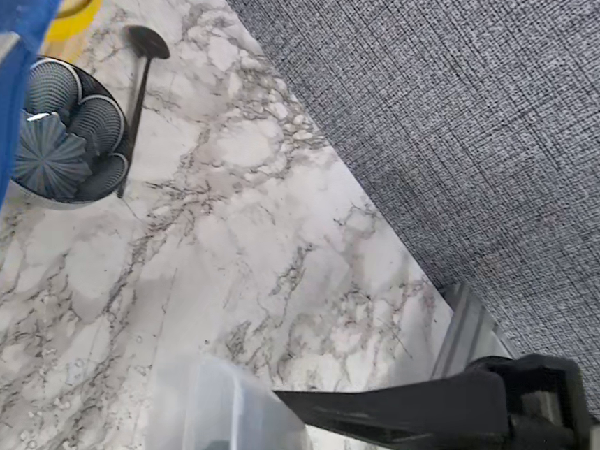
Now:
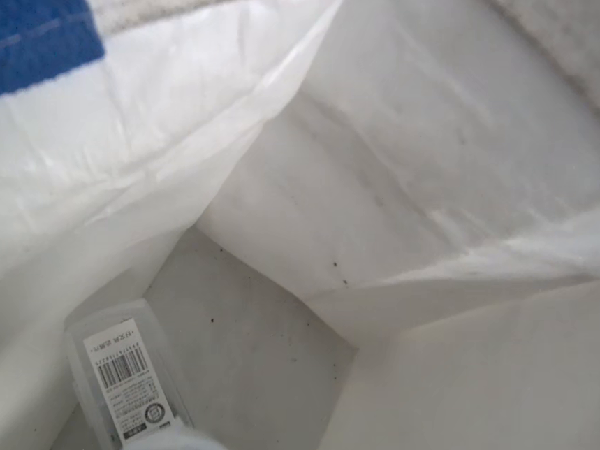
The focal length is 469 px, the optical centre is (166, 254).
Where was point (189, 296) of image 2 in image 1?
out of view
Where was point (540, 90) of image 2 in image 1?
out of view
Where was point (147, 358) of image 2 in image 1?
out of view
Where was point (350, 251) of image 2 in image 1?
out of view
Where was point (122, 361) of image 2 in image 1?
out of view
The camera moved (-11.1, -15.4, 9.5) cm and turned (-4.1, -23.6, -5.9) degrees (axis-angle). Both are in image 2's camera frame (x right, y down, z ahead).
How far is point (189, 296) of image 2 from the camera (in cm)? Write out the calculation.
Same point in image 1: out of view, so can't triangulate
Depth ~ 26.1 cm
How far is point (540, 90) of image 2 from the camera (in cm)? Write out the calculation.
Same point in image 1: out of view, so can't triangulate
Depth ~ 8.1 cm
